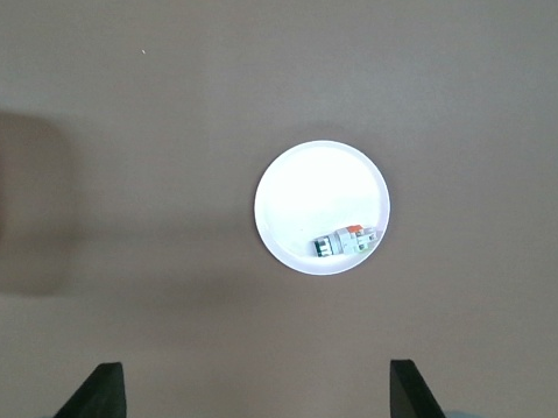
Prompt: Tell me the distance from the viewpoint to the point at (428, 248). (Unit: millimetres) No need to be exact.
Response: 640

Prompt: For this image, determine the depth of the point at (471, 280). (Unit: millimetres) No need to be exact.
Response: 647

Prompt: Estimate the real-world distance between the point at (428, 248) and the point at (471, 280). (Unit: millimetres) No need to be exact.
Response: 80

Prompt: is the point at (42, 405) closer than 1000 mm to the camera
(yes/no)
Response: Yes

